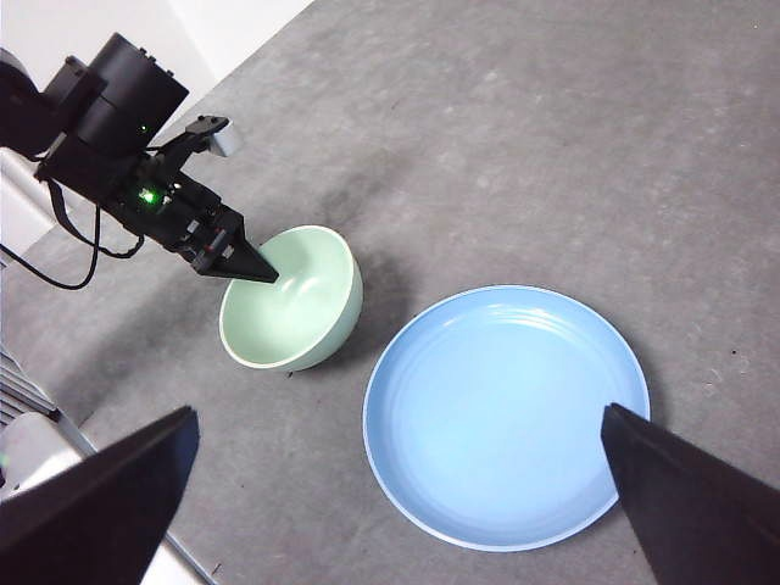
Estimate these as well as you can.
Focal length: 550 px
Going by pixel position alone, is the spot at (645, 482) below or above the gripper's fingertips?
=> In the photo, the spot at (645, 482) is below the gripper's fingertips.
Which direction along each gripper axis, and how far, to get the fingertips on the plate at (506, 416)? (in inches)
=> The gripper should go 3.0 inches right, 6.3 inches down and 9.3 inches forward.
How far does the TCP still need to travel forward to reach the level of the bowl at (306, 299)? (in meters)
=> About 0.376 meters, forward only.
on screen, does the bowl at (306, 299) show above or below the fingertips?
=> In the frame, the bowl at (306, 299) is above the fingertips.
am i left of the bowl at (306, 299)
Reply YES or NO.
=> NO
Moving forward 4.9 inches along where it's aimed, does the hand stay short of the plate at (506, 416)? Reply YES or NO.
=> YES
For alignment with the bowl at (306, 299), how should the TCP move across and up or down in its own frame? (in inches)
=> The sideways and vertical offset from the gripper's axis to the bowl at (306, 299) is 3.5 inches left and 4.8 inches down.
